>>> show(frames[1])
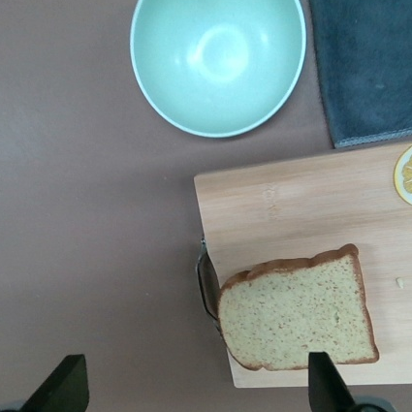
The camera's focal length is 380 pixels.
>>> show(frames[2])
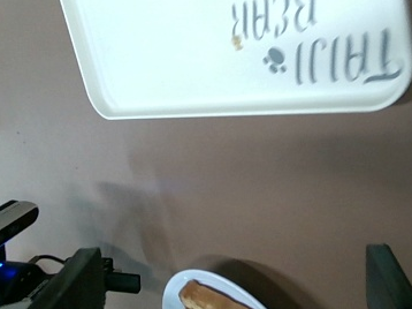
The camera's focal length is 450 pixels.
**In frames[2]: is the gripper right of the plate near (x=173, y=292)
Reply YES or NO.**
YES

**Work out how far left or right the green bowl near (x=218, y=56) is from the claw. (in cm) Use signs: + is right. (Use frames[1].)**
0.8

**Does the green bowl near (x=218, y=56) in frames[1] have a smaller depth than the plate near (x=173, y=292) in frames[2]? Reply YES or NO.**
YES

